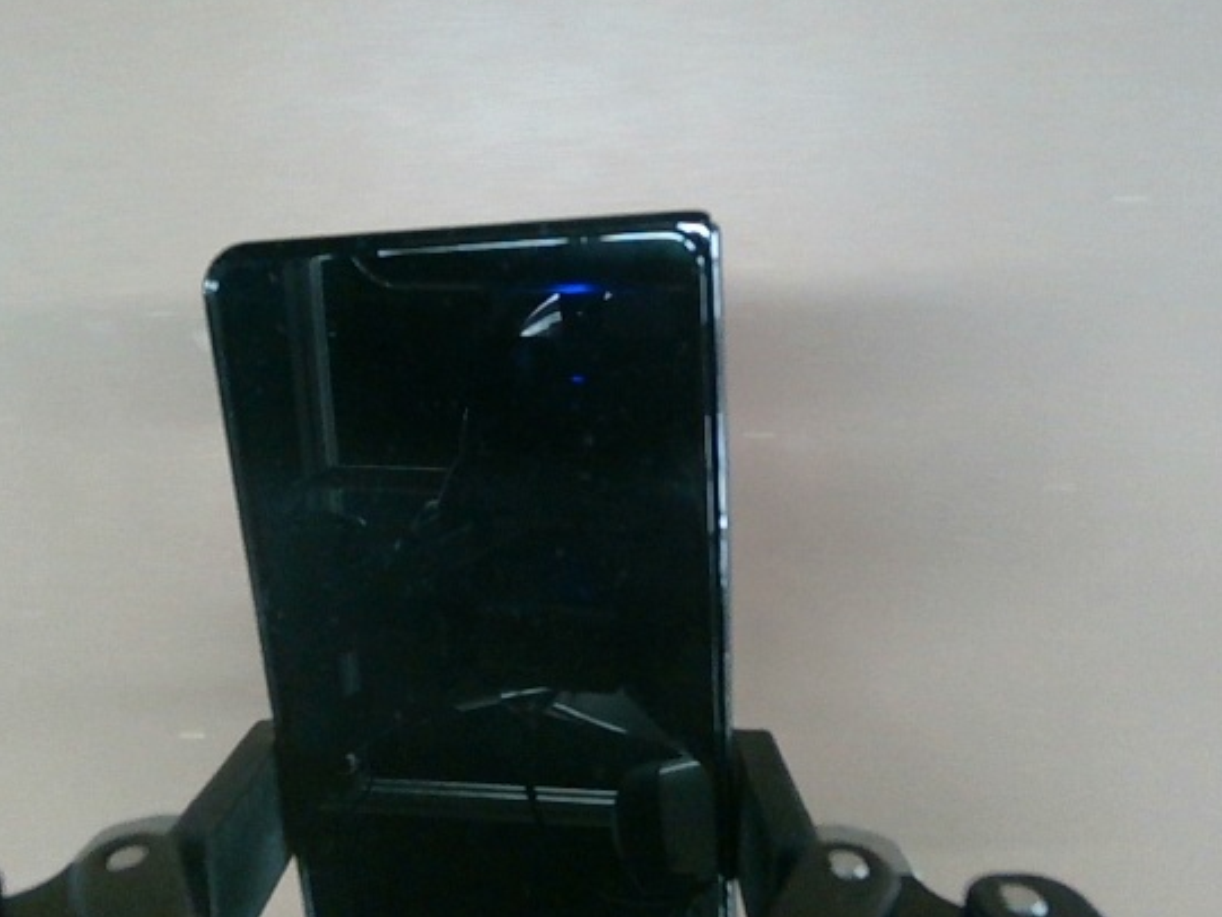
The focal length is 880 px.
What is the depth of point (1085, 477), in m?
0.217
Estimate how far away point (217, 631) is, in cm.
23.3
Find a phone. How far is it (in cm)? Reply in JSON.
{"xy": [475, 416], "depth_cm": 11.6}
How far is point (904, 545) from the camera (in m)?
0.222
